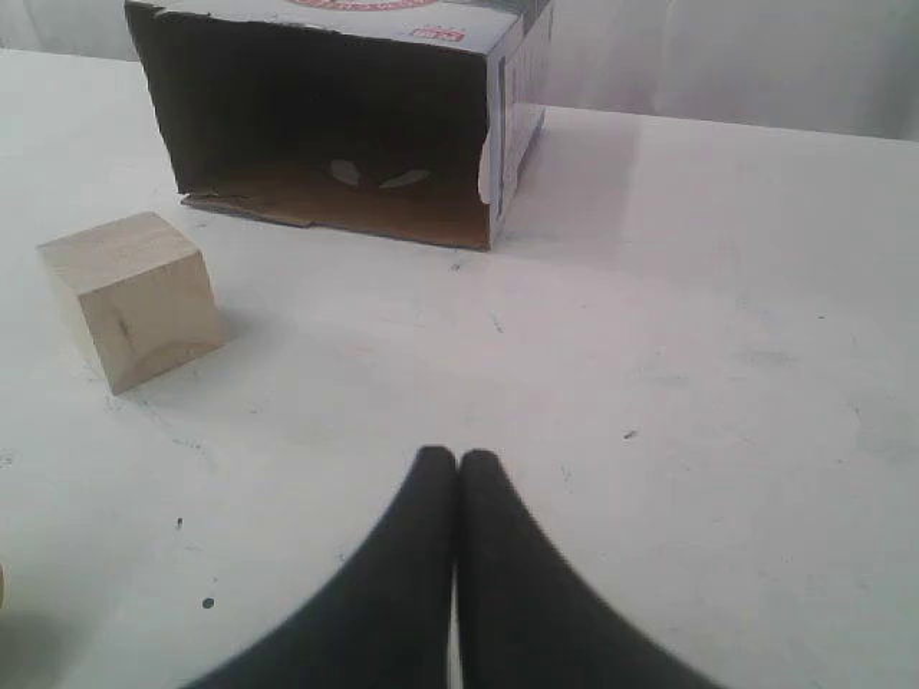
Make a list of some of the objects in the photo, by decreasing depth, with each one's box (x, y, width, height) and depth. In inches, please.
open cardboard box: [126, 0, 427, 248]; 21.6 in
wooden block: [39, 212, 184, 181]; 13.6 in

